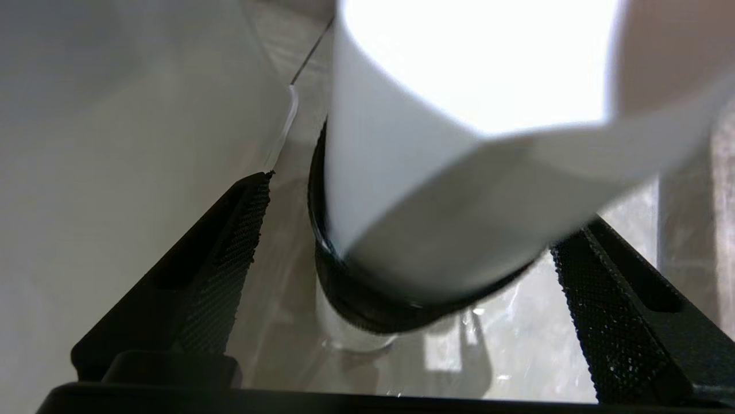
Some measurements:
Question: Camera distance of the point at (x=693, y=321)?
Answer: I'd estimate 0.073 metres.

Question: Guess how far the point at (x=292, y=337) is from the lens.
Answer: It's 0.229 metres away.

Question: How far into the scene is the point at (x=146, y=250), counting from the camera?
Answer: About 0.174 metres from the camera.

Question: What is the true 3D distance from the point at (x=292, y=337) to the point at (x=443, y=384)?
Answer: Close to 0.098 metres.

